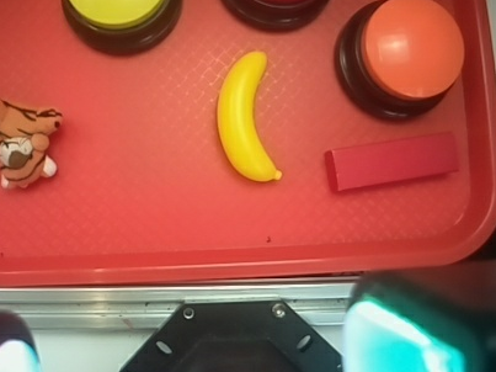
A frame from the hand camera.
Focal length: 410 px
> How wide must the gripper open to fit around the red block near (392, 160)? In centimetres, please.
3.1
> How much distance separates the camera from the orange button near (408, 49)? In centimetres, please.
26.6
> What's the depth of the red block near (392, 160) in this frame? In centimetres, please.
29.3
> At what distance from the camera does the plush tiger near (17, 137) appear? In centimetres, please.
27.8
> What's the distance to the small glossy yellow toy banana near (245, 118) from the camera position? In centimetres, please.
28.7
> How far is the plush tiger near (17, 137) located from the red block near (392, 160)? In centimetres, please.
26.7
